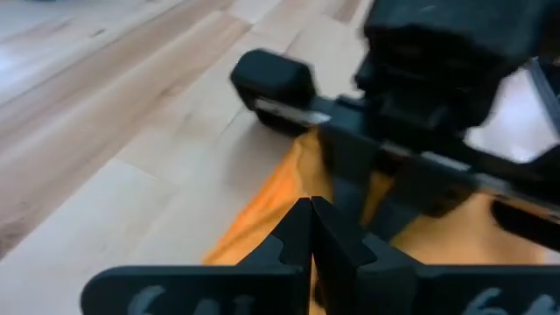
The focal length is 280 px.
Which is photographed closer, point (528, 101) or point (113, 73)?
point (113, 73)

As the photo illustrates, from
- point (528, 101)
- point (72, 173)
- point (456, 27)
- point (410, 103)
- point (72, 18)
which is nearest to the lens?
point (456, 27)

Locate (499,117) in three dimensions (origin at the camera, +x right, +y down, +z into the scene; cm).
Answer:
(21.8, -4.3, 28.2)

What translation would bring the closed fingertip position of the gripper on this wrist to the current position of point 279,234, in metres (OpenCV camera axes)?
(-0.011, 0.000, -0.037)

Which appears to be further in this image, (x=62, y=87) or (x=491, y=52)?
(x=62, y=87)

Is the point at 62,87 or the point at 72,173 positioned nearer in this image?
the point at 72,173

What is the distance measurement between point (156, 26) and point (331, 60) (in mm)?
166

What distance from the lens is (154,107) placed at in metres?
0.193

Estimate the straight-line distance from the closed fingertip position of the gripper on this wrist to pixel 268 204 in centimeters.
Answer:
4.6

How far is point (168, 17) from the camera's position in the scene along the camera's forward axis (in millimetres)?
268

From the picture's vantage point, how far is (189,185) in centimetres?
16.1

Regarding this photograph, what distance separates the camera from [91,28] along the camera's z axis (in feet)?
0.766

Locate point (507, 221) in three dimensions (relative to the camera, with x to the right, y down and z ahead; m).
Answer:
(0.119, 0.032, 0.148)

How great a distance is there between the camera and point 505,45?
3.25 inches

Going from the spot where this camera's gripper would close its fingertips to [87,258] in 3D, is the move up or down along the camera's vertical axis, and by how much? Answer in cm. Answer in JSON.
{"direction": "down", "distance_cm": 2.5}

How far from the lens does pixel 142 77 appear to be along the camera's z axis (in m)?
0.209

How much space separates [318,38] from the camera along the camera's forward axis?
0.999ft

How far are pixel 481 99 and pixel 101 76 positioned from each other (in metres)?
0.231

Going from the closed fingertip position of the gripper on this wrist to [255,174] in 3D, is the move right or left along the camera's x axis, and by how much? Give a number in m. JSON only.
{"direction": "left", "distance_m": 0.027}

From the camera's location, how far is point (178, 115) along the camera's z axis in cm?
19.3

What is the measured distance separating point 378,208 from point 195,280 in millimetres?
109

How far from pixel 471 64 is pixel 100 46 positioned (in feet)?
0.819

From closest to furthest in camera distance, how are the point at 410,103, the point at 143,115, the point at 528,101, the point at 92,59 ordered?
the point at 410,103 → the point at 143,115 → the point at 92,59 → the point at 528,101

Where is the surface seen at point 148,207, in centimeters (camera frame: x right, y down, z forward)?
(-7.0, 2.5, 14.8)

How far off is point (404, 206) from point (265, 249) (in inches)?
3.26

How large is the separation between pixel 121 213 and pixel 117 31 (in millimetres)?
175

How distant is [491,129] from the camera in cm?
26.6
